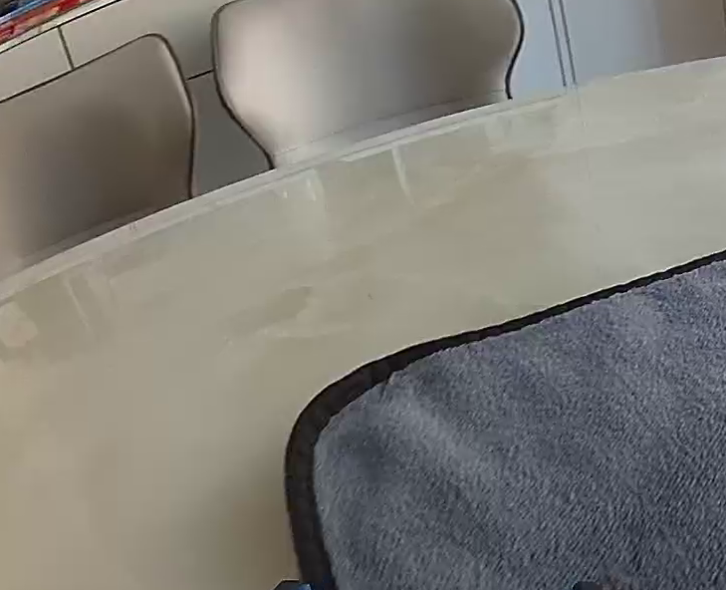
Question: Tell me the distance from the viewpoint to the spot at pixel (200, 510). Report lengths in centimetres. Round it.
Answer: 24 cm

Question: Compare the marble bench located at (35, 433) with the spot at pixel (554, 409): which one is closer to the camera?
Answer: the spot at pixel (554, 409)

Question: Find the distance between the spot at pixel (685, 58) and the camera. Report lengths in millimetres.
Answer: 1377 mm

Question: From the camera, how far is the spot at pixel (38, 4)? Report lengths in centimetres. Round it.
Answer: 128 cm

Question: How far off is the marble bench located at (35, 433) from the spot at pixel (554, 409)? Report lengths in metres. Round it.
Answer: 0.24 m

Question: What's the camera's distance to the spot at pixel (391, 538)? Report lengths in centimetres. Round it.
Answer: 18 cm

